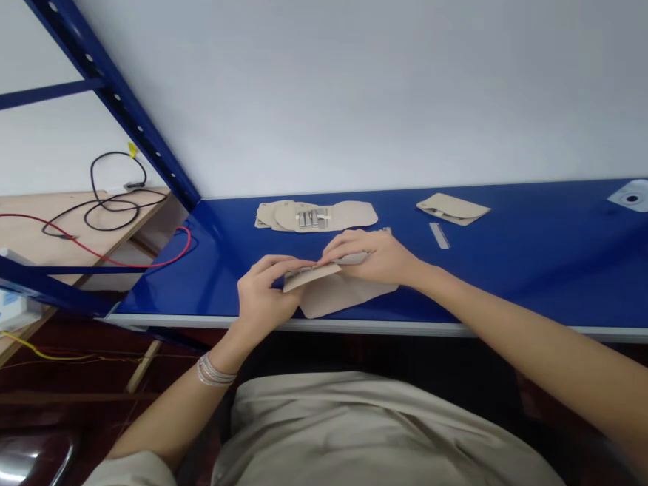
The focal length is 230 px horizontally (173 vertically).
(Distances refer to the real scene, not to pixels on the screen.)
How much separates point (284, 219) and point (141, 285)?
311 mm

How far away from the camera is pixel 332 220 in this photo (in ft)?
1.512

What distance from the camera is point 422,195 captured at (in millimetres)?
508

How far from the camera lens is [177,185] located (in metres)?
0.505

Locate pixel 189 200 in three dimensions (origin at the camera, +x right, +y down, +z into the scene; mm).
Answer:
(-325, -138, 534)

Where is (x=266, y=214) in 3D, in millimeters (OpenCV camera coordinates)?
(-116, -75, 458)

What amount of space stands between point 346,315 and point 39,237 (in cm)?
60.3

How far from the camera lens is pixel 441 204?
1.563ft

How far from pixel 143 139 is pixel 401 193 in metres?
0.527

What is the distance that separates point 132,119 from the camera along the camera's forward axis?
1.288ft

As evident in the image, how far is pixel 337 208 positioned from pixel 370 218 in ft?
0.238

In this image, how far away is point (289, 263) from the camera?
0.276 m

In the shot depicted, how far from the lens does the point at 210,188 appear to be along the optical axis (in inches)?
21.16

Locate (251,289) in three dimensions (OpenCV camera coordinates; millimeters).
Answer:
(-79, 68, 244)

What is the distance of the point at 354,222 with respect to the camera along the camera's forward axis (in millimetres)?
456

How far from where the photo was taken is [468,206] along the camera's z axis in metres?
0.469
